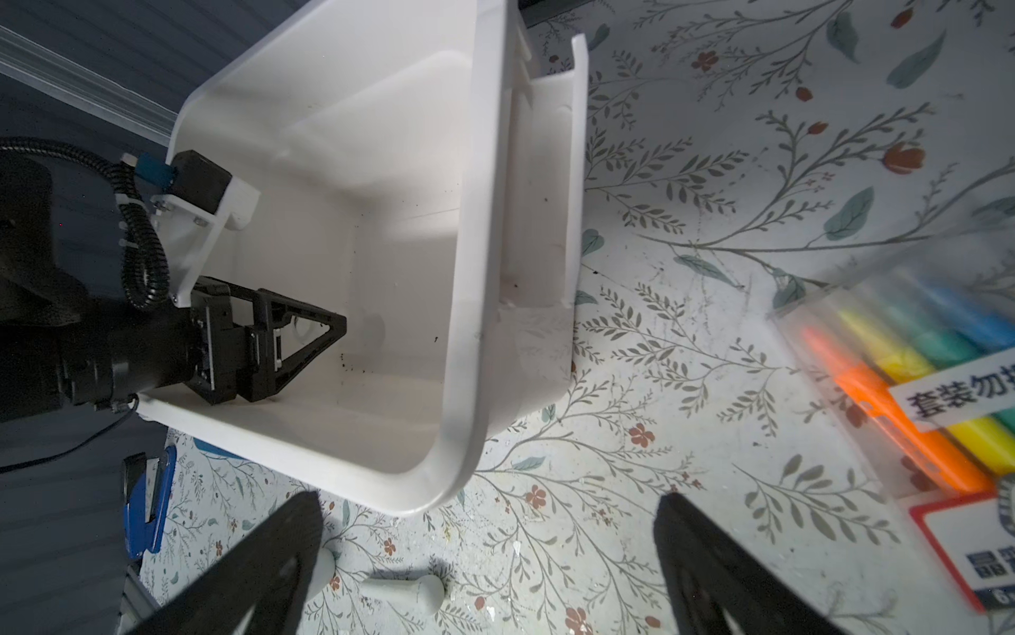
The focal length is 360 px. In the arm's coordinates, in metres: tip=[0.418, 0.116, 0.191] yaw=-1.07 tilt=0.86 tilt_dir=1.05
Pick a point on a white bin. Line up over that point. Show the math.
White bin: pixel (399, 135)
Spot straight below the gripper: (617, 442)
Gap right in the image ≈ -0.136 m
Gap up in the image ≈ 0.224 m
Image right, in the arm's axes = (cos(yaw), sin(yaw)) = (cos(-1.07), sin(-1.07)) = (0.480, -0.877)
Image up, in the arm's axes = (-sin(yaw), cos(yaw)) = (0.877, 0.480)
Move = gap right × image right + gap up × image up = -0.136 × (0.480, -0.877) + 0.224 × (0.877, 0.480) = (0.131, 0.227) m
New position = tip + move = (0.418, 0.116) + (0.131, 0.227) = (0.549, 0.343) m
Length of the move = √(0.131² + 0.227²) = 0.262 m
Lined up before moving (within 0.02 m)? 0.262 ≥ 0.02, so no
